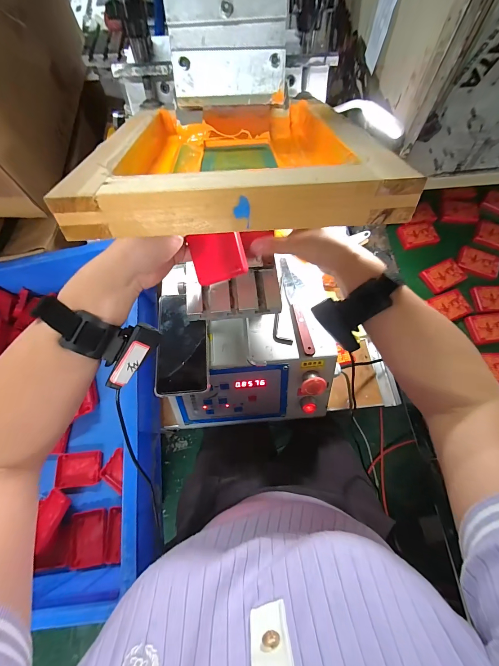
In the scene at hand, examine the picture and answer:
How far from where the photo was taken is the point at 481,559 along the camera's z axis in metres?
0.19

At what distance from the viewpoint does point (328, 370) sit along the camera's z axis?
453 millimetres

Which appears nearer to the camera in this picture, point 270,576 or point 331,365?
point 270,576

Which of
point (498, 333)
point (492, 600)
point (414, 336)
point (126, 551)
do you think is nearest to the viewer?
point (492, 600)

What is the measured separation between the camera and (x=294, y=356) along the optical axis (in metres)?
0.43

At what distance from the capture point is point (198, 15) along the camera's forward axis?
233 millimetres

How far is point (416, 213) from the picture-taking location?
652 mm

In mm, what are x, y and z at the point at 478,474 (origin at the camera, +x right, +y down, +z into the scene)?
(186, 115, 228)

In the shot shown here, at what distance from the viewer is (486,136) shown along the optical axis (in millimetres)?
465

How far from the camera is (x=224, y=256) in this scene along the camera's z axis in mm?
291

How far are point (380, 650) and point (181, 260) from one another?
1.129ft

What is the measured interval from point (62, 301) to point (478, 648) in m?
0.36

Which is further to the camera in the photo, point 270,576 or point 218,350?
point 218,350

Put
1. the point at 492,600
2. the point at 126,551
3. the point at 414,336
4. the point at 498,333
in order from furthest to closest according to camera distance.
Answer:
the point at 498,333, the point at 126,551, the point at 414,336, the point at 492,600

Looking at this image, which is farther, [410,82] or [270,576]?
[410,82]

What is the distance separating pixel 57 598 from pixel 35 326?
412 mm

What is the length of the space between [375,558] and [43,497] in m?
0.54

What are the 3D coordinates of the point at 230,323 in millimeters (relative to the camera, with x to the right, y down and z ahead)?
(-31, -15, 457)

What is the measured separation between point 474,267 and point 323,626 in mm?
668

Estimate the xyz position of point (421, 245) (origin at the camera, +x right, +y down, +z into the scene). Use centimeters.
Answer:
(37.8, -19.2, 61.8)

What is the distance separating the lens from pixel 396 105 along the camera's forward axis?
0.48 m

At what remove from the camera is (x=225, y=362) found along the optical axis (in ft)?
1.42

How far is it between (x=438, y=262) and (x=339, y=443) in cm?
43.7
